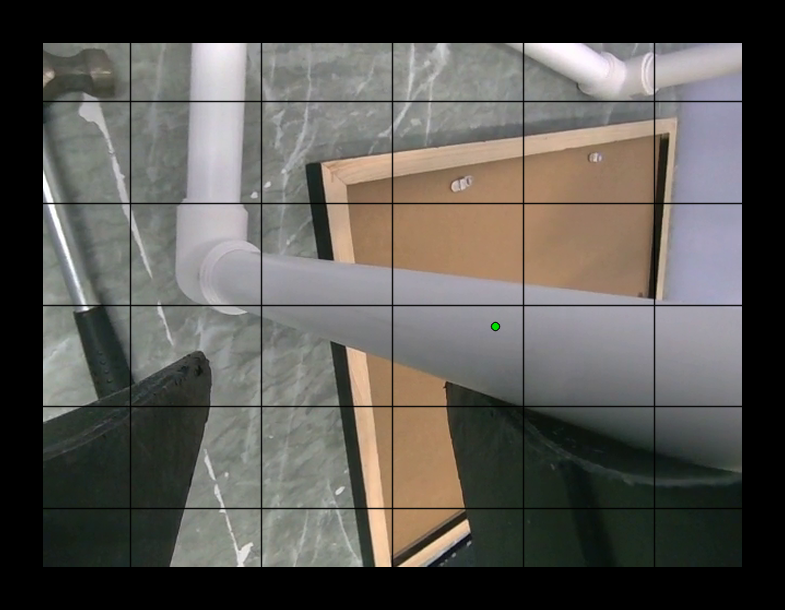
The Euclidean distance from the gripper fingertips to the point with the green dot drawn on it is 6.2 cm.
